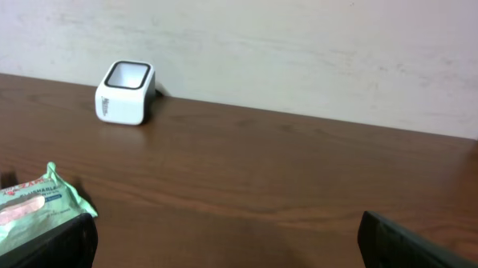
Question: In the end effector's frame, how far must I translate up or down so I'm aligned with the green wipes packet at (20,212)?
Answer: The up/down offset of the green wipes packet at (20,212) from the tool axis, in the tool frame, is 9.2 centimeters down.

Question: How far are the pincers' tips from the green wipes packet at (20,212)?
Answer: About 25.0 centimeters from the green wipes packet at (20,212).

